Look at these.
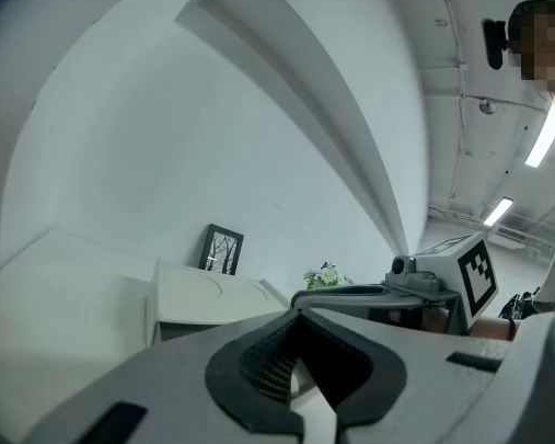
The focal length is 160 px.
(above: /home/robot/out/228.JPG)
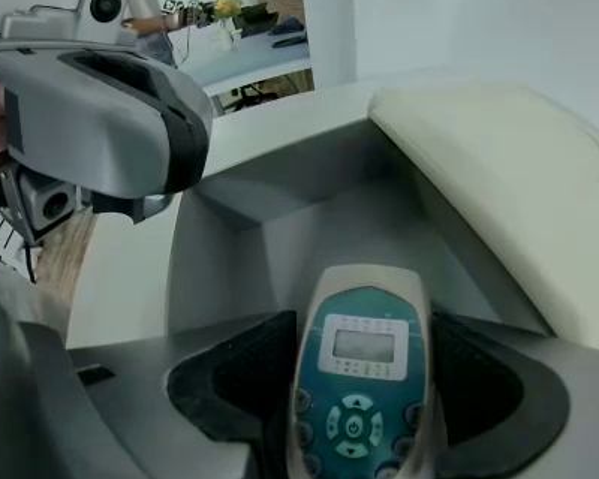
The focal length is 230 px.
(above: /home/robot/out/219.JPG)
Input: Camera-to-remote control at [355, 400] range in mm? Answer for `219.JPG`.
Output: Roughly 73 mm from the viewpoint.
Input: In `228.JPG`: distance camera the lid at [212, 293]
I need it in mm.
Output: Roughly 258 mm from the viewpoint.
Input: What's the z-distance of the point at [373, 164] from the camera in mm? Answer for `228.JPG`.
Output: Estimated at 785 mm.
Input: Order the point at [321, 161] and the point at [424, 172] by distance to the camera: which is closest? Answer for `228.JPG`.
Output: Pretty sure it's the point at [321, 161].
